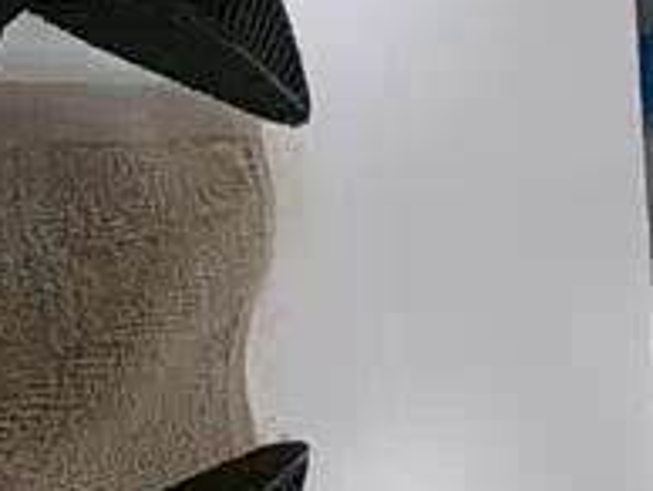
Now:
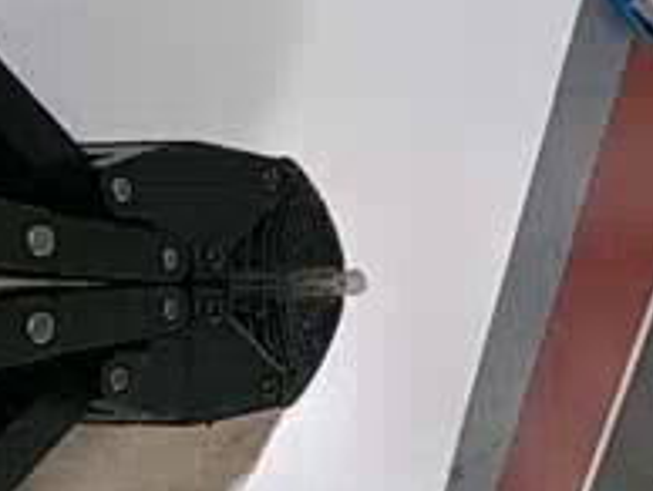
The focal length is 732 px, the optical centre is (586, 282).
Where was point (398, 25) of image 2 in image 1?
[441, 26]
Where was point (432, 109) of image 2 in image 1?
[509, 126]
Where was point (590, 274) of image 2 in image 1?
out of view
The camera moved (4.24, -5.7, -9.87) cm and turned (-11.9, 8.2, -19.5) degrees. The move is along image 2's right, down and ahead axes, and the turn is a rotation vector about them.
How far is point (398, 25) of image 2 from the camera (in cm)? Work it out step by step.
In image 1: (441, 26)
Lens distortion: small
With the camera's turn undone = (441, 26) rotated by (11.9, -8.2, 19.5) degrees = (445, -230)
Disparity in y = -230 − 25 = -255 px
Pixels from centre = -230 − 282 = -512 px
Depth = (focal length × move down − pixels from centre × move ahead) / disparity = (732 × (-5.7) − (-512) × (-9.87)) / (-255) = (-4172.4 − 5053.44) / (-255) = -9225.84 / (-255) = 36.2 cm
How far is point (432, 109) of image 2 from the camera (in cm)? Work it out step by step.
In image 1: (509, 126)
Lens distortion: small
With the camera's turn undone = (509, 126) rotated by (11.9, -8.2, 19.5) degrees = (483, -83)
Disparity in y = -83 − 109 = -192 px
Pixels from centre = -83 − 282 = -365 px
Depth = (focal length × move down − pixels from centre × move ahead) / disparity = (732 × (-5.7) − (-365) × (-9.87)) / (-192) = (-4172.4 − 3602.55) / (-192) = -7774.95 / (-192) = 40.5 cm
